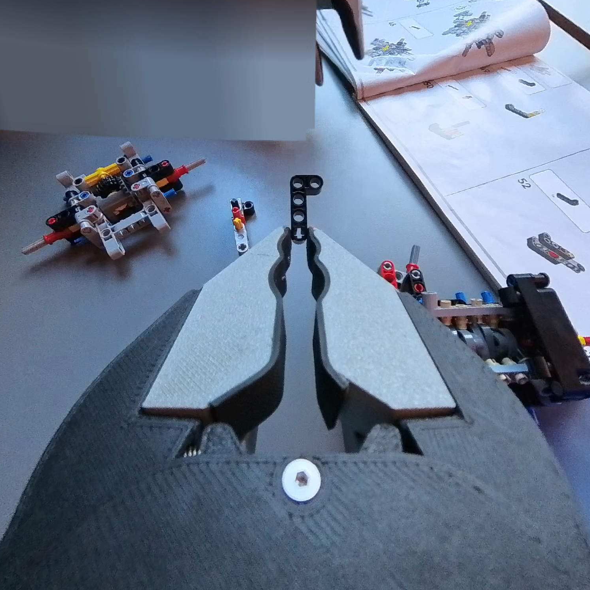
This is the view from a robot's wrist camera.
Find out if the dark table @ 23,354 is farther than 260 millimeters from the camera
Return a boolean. false
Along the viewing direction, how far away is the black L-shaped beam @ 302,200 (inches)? 5.8 inches
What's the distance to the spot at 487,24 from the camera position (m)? 0.272 meters
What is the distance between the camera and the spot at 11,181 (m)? 0.256 meters
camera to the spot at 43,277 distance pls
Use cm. 21.7 centimeters
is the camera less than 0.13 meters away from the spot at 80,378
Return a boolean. false
